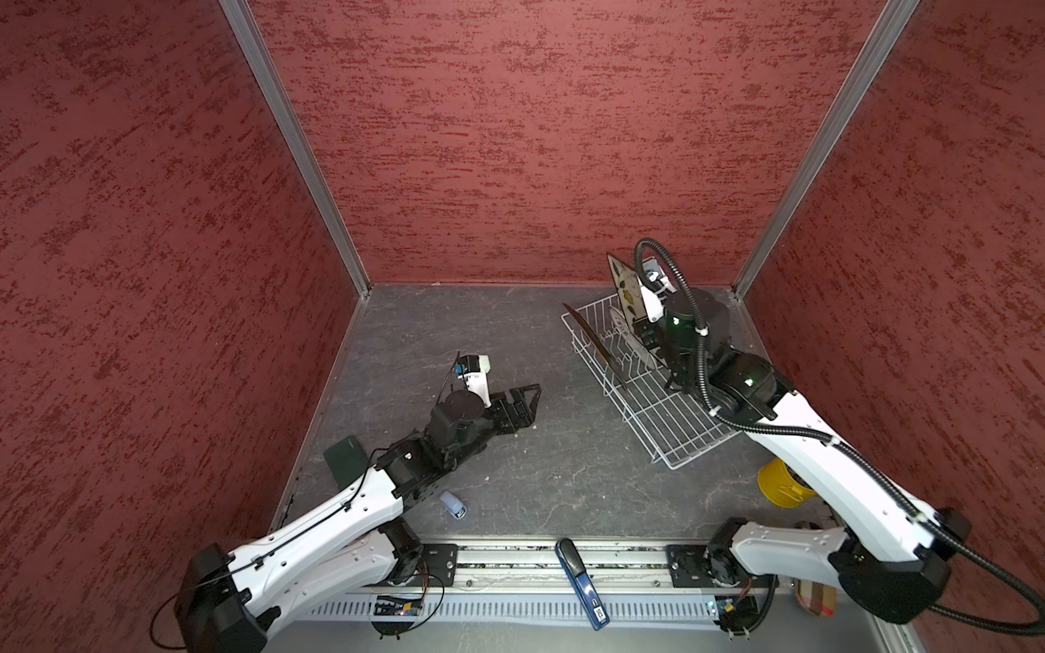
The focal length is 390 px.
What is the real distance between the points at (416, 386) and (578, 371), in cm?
42.6
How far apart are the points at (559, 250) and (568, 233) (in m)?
0.07
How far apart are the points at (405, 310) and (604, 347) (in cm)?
60.2
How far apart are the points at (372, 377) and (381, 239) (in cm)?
40.6
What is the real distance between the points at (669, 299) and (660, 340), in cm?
9.7
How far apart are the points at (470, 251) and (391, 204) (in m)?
0.25
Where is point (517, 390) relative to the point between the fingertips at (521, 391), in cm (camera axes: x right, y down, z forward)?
-0.3, -1.8, -10.1
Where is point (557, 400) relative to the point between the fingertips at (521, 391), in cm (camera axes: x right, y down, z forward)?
8.3, 6.2, 23.4
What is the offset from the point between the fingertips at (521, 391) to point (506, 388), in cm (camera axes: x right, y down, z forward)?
-4.6, 3.8, 26.1
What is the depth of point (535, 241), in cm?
115.0
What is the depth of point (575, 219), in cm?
108.9
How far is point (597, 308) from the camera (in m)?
1.06
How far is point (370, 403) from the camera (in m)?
0.98
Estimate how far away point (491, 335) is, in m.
1.13
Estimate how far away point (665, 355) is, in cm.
54.6
